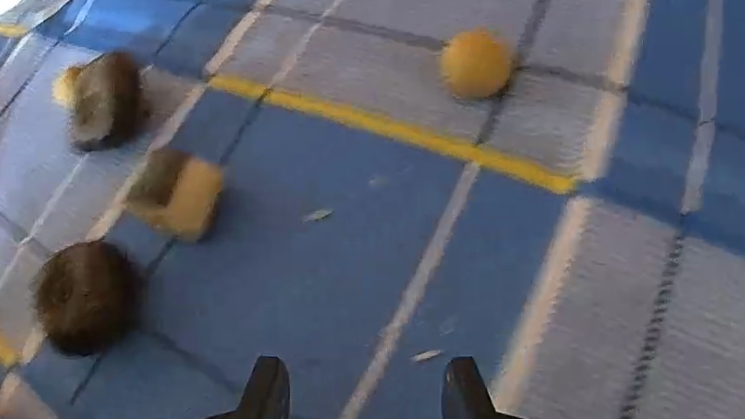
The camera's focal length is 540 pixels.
Input: Smaller in real life: the dark round fruit located at <86, 294> or the small tan ball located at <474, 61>?
Output: The small tan ball.
Input: To place the dark round fruit located at <86, 294> at the small tan ball, which direction across the image would it travel, left or right?
Output: Right.
Input: To get to the small tan ball, does the dark round fruit located at <86, 294> need to travel up or down in the frame?
Output: Up.
